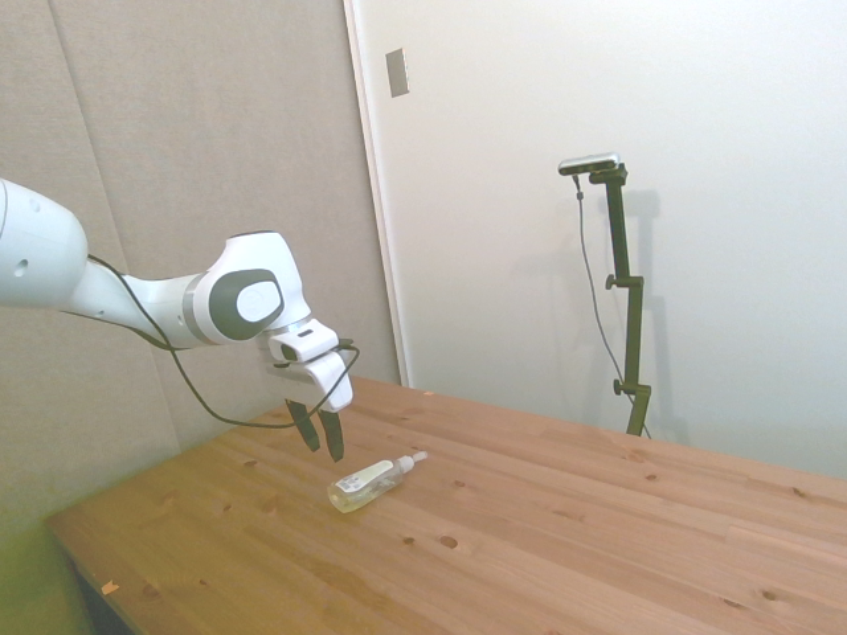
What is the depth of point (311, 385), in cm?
72.5
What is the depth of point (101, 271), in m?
0.607
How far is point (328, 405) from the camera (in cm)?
70.9
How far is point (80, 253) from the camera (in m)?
0.484
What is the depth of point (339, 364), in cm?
71.2
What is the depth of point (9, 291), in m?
0.445
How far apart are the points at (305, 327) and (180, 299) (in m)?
0.163
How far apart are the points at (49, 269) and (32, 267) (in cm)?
1.3
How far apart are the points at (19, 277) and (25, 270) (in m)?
0.007
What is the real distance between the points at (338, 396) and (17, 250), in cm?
38.5
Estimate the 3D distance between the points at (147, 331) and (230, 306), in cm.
13.5
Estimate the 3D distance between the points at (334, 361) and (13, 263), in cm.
36.5
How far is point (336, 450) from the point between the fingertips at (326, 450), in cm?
4.1
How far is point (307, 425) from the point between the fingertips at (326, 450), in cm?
4.9
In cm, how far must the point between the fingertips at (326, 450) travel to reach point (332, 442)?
5.1
